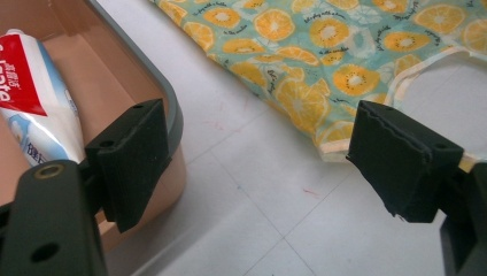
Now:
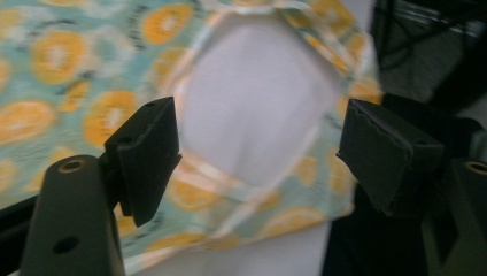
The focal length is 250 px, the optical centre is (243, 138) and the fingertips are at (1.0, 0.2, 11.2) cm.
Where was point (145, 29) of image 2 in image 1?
[386, 39]
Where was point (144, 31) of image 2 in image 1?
[385, 40]
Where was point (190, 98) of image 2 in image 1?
[409, 91]
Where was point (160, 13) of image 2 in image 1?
[400, 34]
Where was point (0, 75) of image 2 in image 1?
[291, 29]
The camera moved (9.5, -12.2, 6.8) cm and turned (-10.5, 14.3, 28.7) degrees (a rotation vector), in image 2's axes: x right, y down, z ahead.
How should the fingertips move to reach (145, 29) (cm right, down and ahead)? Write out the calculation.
Same point in image 1: (386, 39)
Lens distortion: small
Corrected for the turn = (386, 39) rotated by (10.5, -14.3, -28.7) degrees = (250, -52)
Shift in x = 250 - 145 = 105 px
Pixels from centre = 250 - 243 = 7 px
Depth = (focal length * move right - pixels from centre * move ahead) / shift = (250 * 9.5 - 7 * 6.8) / 105 = (2375 - 47.6) / 105 = 2327.4 / 105 = 22.2 cm
Right of the camera = (x - centre x) * depth / focal length = (145 - 243) * 22.2 / 250 = -8.7 cm
Down from the camera = (y - centre y) * depth / focal length = (29 - 138) * 22.2 / 250 = -9.7 cm
Offset = (right, down, depth) - fingertips = (-8.7, -9.7, 22.2) - (1.0, 0.2, 11.2) = (-9.7, -9.9, 11.0) cm
Between the fingers? no
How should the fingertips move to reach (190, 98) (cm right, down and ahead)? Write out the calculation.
Same point in image 1: (409, 91)
Lens distortion: small
Corrected for the turn = (409, 91) rotated by (10.5, -14.3, -28.7) degrees = (291, -7)
Shift in y = -7 - 98 = -105 px
Pixels from centre = -7 - 138 = -145 px
Depth = (focal length * move down - pixels from centre * move ahead) / shift = (250 * (-12.2) - (-145) * 6.8) / (-105) = (-3050 - (-986)) / (-105) = -2064 / (-105) = 19.7 cm
Right of the camera = (x - centre x) * depth / focal length = (190 - 243) * 19.7 / 250 = -4.2 cm
Down from the camera = (y - centre y) * depth / focal length = (98 - 138) * 19.7 / 250 = -3.2 cm
Offset = (right, down, depth) - fingertips = (-4.2, -3.2, 19.7) - (1.0, 0.2, 11.2) = (-5.2, -3.4, 8.5) cm
Between the fingers? no
